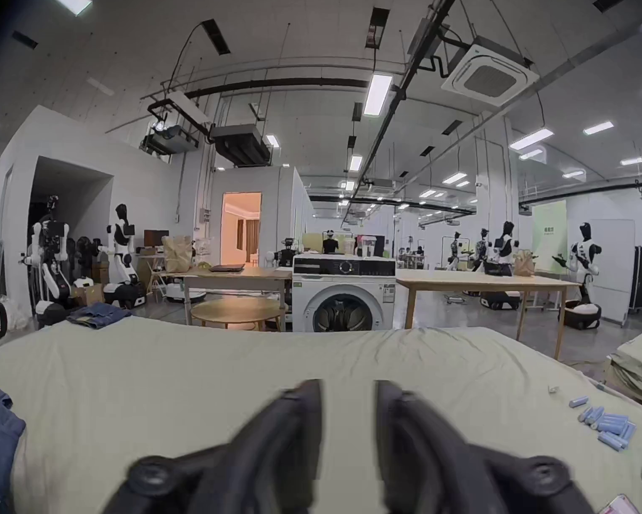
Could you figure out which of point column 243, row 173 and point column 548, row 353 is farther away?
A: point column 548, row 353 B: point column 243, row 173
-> B
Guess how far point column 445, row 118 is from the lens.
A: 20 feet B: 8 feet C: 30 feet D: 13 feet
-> A
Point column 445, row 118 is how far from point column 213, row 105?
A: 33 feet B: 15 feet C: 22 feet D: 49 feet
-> C
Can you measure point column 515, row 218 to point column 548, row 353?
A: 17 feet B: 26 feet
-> A
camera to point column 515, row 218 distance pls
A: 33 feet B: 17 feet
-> B
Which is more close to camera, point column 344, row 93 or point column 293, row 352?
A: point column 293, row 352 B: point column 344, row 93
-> A
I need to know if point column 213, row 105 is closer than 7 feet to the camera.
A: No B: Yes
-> A
